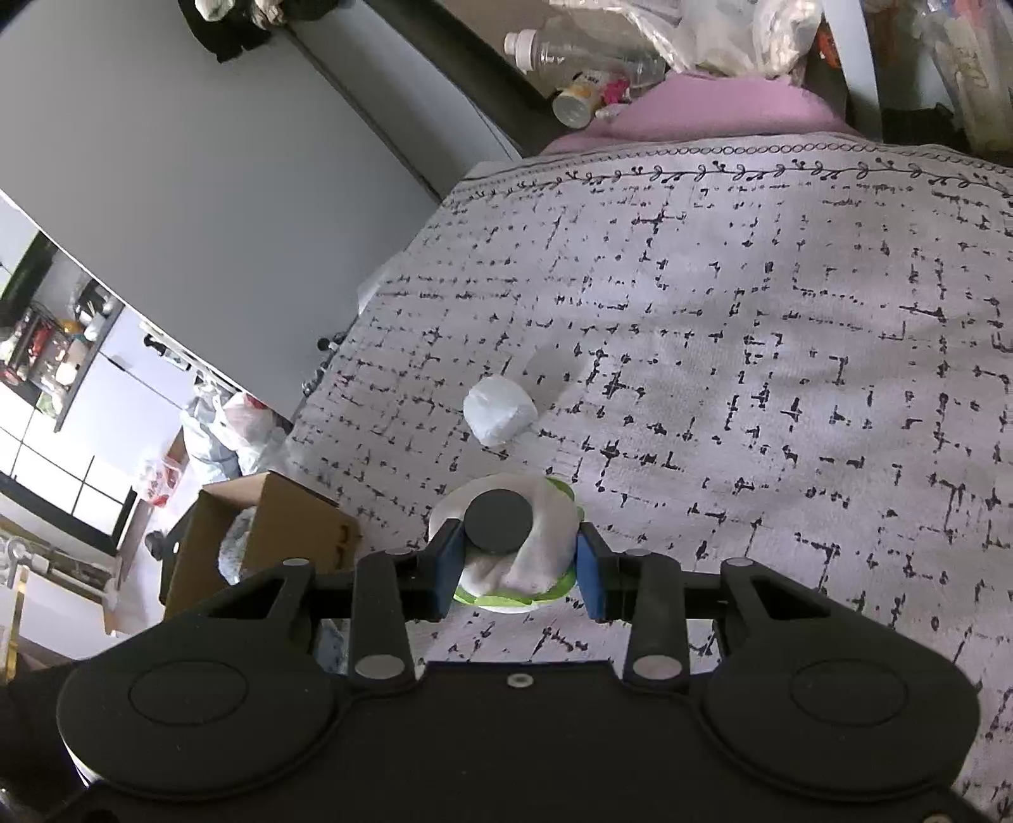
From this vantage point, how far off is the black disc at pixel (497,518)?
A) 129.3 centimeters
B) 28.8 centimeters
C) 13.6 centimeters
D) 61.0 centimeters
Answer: C) 13.6 centimeters
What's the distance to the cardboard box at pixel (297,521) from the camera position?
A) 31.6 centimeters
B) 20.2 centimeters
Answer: A) 31.6 centimeters
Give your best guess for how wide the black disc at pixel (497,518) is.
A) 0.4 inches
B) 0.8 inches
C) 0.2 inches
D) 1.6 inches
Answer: B) 0.8 inches
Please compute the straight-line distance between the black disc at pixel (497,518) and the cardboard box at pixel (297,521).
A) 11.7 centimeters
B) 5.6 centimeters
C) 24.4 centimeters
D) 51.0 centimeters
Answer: C) 24.4 centimeters
